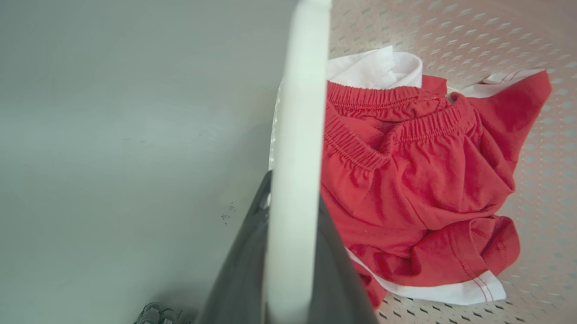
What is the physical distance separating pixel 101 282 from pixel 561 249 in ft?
1.762

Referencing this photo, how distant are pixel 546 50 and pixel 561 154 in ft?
0.339

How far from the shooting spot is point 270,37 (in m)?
0.381

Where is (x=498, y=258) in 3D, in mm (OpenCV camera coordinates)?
(173, 80, 197)

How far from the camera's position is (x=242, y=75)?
1.235 feet

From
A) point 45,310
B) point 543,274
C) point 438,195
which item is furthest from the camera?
point 45,310

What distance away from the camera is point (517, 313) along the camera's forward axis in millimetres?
183

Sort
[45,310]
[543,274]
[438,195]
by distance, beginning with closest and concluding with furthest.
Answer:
[438,195]
[543,274]
[45,310]

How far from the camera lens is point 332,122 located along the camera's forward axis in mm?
176

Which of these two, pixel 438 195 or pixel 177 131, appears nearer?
pixel 438 195

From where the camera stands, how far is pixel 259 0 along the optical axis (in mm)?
373

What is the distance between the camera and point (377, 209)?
18.8cm

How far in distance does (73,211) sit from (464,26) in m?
0.478

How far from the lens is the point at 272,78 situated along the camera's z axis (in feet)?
1.266

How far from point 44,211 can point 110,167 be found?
0.105 metres

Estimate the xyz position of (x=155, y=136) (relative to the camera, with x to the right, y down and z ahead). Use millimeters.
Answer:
(-189, -36, 348)

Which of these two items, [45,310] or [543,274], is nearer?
[543,274]

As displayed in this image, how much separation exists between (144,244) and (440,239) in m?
0.370

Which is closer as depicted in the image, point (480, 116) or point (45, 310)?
point (480, 116)

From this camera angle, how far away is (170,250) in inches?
14.17

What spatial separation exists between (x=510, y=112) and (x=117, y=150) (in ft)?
1.467

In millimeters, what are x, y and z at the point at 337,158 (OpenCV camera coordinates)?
(35, -2, 180)

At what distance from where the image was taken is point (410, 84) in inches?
7.88
